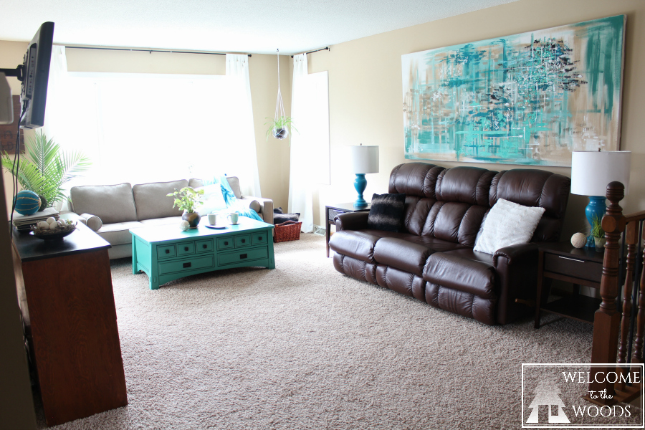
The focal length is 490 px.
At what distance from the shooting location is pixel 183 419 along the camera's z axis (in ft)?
7.90

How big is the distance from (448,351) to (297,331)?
1047 millimetres

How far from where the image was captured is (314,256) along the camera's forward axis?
558 cm

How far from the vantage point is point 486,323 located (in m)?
3.42

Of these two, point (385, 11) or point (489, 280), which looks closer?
point (489, 280)

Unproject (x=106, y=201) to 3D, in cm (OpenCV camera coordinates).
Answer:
(-250, -15, 563)

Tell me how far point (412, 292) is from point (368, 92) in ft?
9.10

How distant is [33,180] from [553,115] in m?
4.97

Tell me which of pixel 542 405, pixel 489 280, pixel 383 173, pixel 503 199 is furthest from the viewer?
pixel 383 173

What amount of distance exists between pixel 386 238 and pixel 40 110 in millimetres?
2896

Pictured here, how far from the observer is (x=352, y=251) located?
4.46m

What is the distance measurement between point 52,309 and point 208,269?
7.68ft

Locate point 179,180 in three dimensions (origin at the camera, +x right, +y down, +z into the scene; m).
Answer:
(-1.82, -0.43, 6.20)

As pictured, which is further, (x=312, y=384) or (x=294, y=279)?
(x=294, y=279)

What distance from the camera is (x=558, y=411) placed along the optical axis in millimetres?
2408

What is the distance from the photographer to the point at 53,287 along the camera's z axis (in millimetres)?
2371

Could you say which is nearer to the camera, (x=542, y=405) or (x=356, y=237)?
(x=542, y=405)

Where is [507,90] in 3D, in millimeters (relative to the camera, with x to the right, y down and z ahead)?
(1599, -1077, 4223)

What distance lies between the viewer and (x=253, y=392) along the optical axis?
264 cm

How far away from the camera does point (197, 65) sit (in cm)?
650

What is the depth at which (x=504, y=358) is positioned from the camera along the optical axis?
2.96 m

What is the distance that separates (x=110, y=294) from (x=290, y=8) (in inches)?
117

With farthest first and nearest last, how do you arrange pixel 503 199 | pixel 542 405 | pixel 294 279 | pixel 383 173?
pixel 383 173
pixel 294 279
pixel 503 199
pixel 542 405
